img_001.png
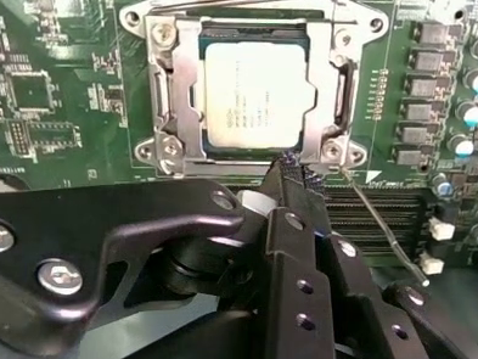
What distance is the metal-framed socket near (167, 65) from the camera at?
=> 19.7cm
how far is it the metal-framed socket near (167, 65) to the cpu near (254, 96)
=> 3.7cm
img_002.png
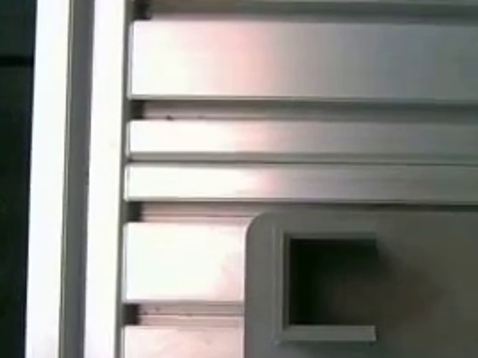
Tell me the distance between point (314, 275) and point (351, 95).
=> 7.2cm
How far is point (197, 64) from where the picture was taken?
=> 29.1cm
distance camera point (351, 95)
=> 28.0cm
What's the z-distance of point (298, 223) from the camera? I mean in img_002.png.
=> 22.8cm
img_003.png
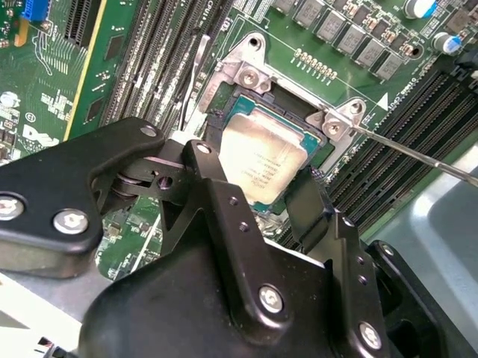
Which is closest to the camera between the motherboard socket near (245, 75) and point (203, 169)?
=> point (203, 169)
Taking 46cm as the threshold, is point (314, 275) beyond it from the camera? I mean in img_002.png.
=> no
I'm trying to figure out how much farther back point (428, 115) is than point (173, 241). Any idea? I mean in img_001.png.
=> 9.5cm
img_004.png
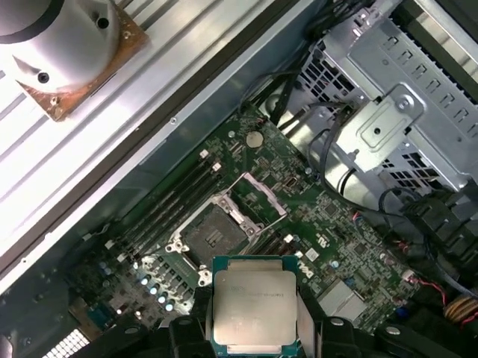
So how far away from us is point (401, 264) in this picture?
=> 35.1cm
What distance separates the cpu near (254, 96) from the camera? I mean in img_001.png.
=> 19.6cm
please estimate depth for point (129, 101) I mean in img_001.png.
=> 20.7cm
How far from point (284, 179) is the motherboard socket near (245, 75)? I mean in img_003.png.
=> 5.6cm
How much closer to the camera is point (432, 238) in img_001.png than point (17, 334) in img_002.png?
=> 92.1cm
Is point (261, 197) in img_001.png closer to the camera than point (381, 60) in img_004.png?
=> yes
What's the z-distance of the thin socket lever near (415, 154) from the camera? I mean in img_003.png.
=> 10.1cm
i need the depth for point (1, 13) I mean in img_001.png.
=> 19.2cm
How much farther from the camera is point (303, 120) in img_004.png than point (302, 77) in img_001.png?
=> 17.5cm
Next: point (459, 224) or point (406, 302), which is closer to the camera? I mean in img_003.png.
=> point (406, 302)
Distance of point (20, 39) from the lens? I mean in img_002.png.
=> 124.2cm
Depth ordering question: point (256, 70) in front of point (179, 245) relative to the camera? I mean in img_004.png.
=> yes
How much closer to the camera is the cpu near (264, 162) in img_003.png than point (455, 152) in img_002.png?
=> 12.2cm
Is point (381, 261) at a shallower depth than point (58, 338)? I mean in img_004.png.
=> no
